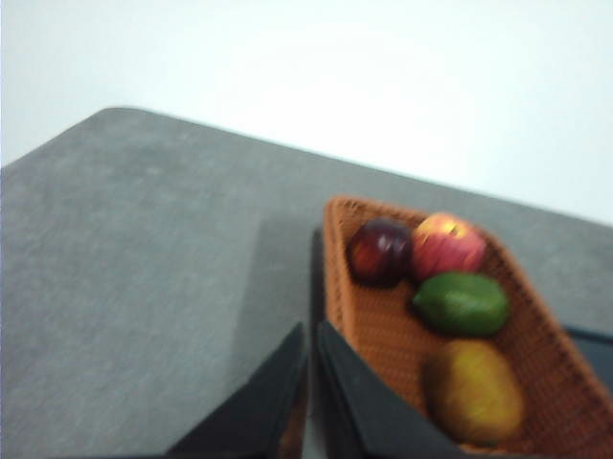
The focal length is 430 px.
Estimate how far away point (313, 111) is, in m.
0.707
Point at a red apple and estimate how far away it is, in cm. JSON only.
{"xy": [447, 245], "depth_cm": 40.5}
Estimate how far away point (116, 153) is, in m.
0.551
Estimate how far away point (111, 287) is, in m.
0.346
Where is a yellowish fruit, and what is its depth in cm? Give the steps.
Position in the image: (475, 390)
Edge pixels: (433, 413), (513, 373)
Size in pixels = √((513 - 433)² + (413 - 373)²) = 89 px
Real size ≈ 6.2 cm
Distance from the camera = focal length × real size / size in pixels = 430 × 6.2 / 89 = 30.0 cm
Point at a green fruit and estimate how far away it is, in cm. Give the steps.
Position in the image: (460, 303)
Edge pixels: (412, 299), (508, 309)
Size in pixels = √((508 - 412)² + (309 - 299)²) = 97 px
Real size ≈ 8.0 cm
Distance from the camera = focal length × real size / size in pixels = 430 × 8.0 / 97 = 35.5 cm
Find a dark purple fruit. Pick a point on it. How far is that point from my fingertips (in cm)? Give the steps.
Where the fingertips would meet: at (317, 334), depth ≈ 12.3 cm
Dark purple fruit: at (380, 251), depth ≈ 39.5 cm
Forward = object depth - fingertip depth = 39.5 - 12.3 = 27.2 cm
Right of the fingertips ≈ 6.0 cm
Down from the fingertips ≈ -1.0 cm
Distance = √(forward² + right² + down²) = √(27.2² + 6.0² + (-1.0)²) = 27.9 cm
